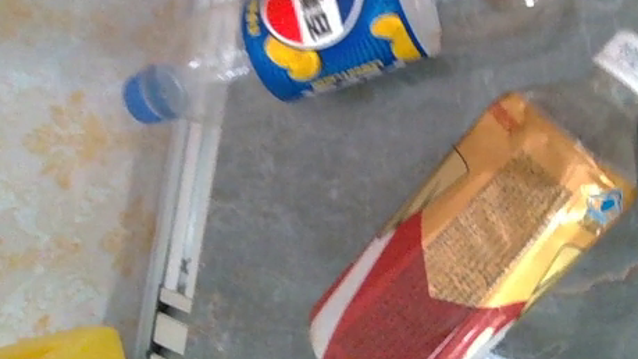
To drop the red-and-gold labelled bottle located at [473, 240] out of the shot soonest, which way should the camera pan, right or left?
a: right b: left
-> b: left
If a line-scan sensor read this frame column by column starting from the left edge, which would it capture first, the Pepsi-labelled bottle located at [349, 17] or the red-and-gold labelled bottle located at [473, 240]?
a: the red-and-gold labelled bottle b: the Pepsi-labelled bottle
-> b: the Pepsi-labelled bottle
